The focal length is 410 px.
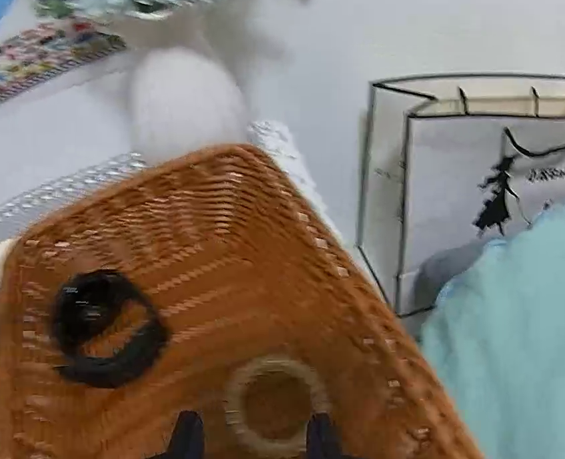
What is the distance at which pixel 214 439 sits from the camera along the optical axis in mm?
173

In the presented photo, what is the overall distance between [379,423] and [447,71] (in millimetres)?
403

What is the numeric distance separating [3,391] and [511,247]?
289mm

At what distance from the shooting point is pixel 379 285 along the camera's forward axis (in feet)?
1.719

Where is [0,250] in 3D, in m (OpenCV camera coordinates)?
(-0.280, 0.007, 0.342)

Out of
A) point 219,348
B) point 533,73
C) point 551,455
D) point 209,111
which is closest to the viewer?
point 551,455

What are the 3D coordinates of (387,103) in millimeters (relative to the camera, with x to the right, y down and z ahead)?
(106, -131, 398)

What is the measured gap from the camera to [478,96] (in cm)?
41.8

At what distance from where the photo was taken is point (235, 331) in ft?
0.736

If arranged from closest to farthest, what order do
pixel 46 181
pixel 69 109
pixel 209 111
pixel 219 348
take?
pixel 219 348
pixel 209 111
pixel 69 109
pixel 46 181

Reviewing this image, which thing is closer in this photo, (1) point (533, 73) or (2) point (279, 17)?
(2) point (279, 17)

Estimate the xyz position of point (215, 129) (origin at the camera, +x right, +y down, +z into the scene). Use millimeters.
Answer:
(-48, -75, 298)

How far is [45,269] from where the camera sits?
249mm

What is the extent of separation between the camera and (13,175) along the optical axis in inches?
14.79

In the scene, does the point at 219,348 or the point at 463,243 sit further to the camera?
the point at 463,243

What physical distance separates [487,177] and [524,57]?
188 millimetres

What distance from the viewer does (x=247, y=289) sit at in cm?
25.1

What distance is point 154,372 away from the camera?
204mm

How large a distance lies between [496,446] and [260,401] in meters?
0.123

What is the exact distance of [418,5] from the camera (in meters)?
0.370

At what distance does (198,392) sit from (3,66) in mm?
350

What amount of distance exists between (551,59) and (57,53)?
1.867 ft

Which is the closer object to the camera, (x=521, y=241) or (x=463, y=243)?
(x=521, y=241)
